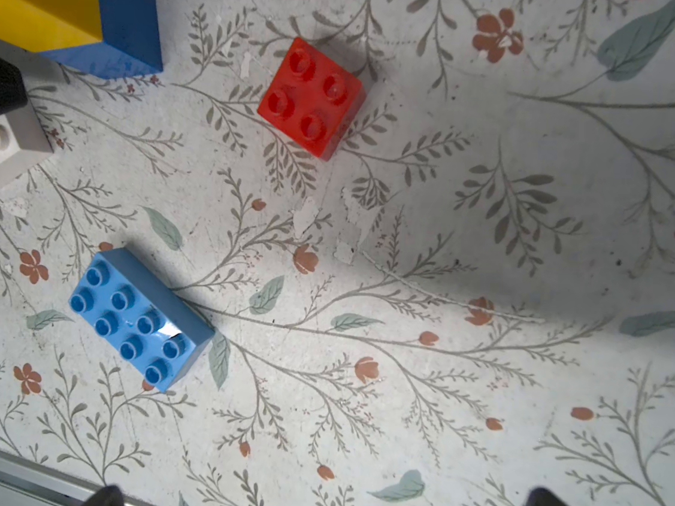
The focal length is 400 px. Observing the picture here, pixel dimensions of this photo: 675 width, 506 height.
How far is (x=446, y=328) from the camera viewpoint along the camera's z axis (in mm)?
182

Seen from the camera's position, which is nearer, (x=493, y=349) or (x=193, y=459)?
(x=493, y=349)

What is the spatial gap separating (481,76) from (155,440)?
0.233 meters

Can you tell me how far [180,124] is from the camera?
193mm

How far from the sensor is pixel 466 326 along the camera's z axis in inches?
7.09

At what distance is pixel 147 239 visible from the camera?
0.203 m

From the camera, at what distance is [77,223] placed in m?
0.209

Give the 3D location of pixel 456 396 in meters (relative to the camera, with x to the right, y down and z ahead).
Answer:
(0.055, 0.062, 0.184)

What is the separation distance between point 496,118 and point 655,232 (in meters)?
0.076

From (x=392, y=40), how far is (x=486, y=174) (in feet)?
0.214

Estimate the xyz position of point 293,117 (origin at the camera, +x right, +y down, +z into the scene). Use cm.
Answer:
(-1.8, -5.0, 16.5)

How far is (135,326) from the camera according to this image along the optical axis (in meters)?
0.184

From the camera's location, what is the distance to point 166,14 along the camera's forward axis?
0.189m

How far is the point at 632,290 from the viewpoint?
0.167 metres

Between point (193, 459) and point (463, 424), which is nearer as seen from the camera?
point (463, 424)

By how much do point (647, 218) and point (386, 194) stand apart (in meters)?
0.104

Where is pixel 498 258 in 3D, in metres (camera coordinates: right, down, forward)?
(0.069, 0.003, 0.175)

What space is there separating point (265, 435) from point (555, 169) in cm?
17.7

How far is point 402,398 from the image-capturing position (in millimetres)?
189

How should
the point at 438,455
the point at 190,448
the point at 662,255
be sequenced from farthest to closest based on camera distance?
the point at 190,448 → the point at 438,455 → the point at 662,255

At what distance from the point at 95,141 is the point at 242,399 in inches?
5.59

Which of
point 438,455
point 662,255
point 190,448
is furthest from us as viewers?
point 190,448

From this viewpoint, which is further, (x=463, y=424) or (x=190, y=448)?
(x=190, y=448)
